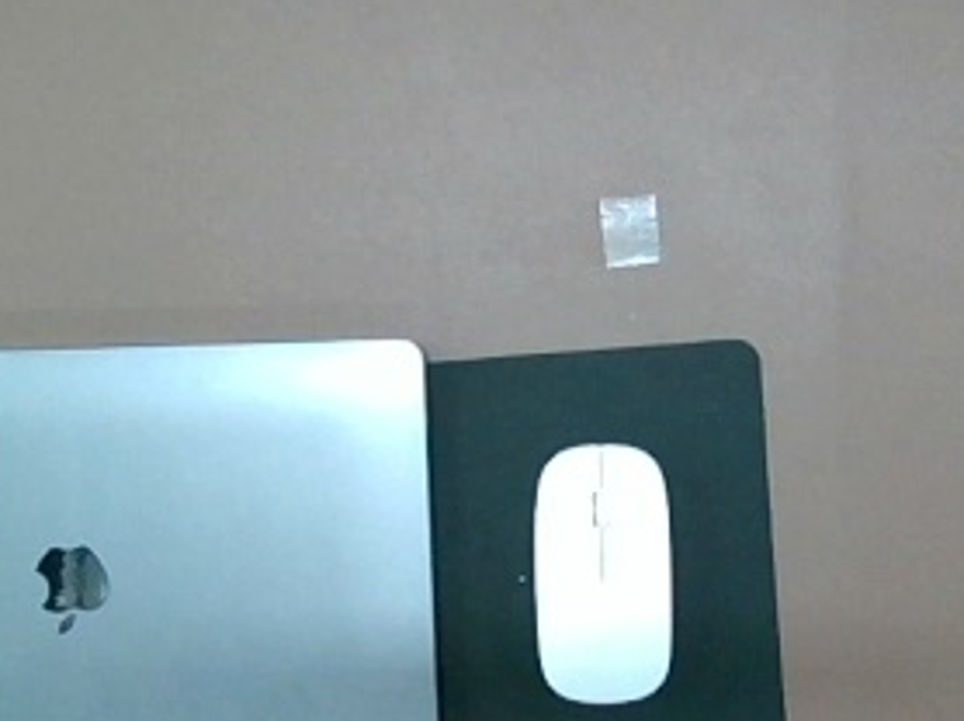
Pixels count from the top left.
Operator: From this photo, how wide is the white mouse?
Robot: ~59 mm
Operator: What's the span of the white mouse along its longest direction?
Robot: ~112 mm
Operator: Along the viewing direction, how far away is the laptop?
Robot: ~572 mm
